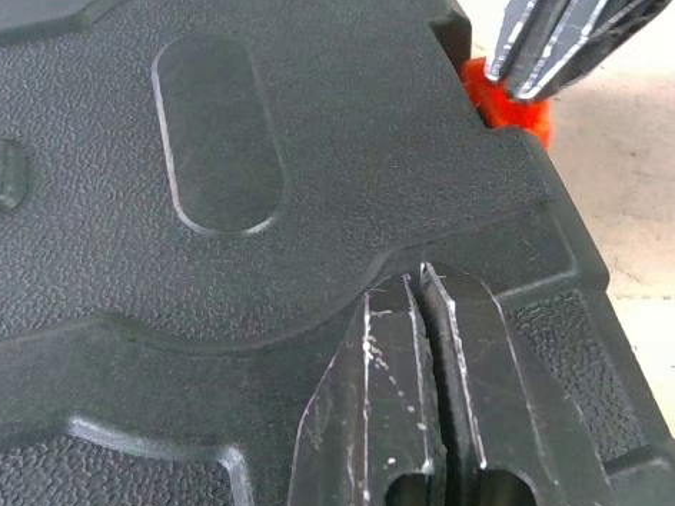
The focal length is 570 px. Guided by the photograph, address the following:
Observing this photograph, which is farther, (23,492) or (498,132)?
(498,132)

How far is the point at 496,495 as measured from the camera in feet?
0.185

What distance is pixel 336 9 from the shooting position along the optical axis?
0.494 feet

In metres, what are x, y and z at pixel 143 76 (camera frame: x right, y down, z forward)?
(-0.047, -0.043, 0.140)

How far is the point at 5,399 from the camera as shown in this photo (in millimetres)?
97

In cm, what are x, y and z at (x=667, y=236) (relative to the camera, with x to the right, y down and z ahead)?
(9.6, -0.5, 15.9)

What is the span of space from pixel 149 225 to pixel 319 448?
0.073 metres

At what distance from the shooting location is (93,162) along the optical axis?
127 mm

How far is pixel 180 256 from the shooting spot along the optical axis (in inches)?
4.48

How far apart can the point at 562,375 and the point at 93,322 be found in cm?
9.6

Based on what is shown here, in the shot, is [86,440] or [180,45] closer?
[86,440]

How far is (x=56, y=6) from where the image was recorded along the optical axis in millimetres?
152

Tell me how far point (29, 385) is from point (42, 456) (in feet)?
0.041

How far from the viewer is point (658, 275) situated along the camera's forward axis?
151mm

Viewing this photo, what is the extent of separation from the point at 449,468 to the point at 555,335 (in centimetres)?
7.4

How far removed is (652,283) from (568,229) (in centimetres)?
3.2

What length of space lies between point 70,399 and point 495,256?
0.087m

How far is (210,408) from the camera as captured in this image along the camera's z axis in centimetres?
9.5

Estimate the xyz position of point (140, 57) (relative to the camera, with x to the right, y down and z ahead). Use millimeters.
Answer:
(-49, -49, 144)

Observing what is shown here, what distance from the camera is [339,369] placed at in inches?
2.72

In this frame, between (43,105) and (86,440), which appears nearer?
(86,440)
